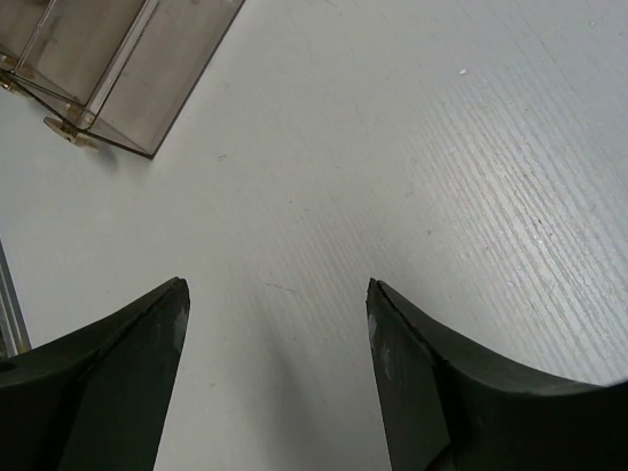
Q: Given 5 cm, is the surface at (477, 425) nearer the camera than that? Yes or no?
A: No.
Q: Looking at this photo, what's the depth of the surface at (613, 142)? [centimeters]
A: 22.1 cm.
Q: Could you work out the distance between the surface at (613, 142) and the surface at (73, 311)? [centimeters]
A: 34.8 cm.
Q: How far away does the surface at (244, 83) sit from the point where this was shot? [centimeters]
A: 29.2 cm.
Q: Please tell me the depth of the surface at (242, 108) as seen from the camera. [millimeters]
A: 290 mm.
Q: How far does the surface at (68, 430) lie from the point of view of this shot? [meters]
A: 0.072 m.
